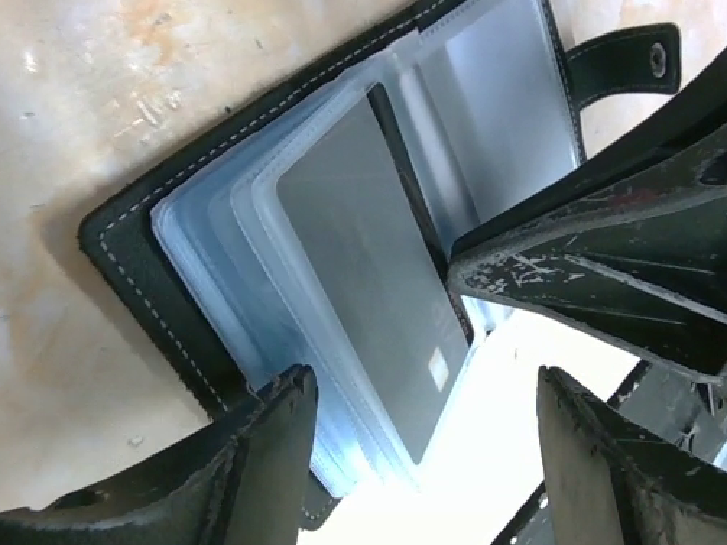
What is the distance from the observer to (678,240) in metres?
0.146

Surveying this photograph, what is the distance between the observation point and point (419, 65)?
0.549ft

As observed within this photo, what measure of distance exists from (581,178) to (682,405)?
0.223m

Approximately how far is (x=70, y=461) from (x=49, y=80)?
3.00 inches

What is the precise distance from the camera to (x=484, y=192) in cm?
18.9

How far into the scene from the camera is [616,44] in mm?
193

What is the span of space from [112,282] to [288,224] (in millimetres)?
36

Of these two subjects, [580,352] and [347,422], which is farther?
[580,352]

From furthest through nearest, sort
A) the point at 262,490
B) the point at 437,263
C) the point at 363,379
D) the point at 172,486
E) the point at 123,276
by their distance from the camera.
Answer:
the point at 437,263, the point at 363,379, the point at 123,276, the point at 262,490, the point at 172,486

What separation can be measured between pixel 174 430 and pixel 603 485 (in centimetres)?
9.9

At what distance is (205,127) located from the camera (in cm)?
14.2

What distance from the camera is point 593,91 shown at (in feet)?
0.682

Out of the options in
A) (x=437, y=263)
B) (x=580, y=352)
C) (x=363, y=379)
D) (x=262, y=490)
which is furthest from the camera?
(x=580, y=352)

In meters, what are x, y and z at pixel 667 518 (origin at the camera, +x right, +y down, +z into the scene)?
(0.034, 0.027, 0.065)

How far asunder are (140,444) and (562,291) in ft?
0.371

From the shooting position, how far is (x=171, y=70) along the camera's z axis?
13.5cm

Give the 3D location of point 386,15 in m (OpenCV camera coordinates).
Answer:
(0.006, -0.067, 0.165)

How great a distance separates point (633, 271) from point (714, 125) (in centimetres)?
3.9

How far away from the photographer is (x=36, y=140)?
0.403 ft

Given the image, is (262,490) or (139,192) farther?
(139,192)

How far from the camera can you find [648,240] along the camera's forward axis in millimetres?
149

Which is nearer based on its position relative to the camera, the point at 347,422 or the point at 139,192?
the point at 139,192

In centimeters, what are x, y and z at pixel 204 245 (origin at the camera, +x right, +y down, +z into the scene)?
(-3.2, -0.5, 13.0)
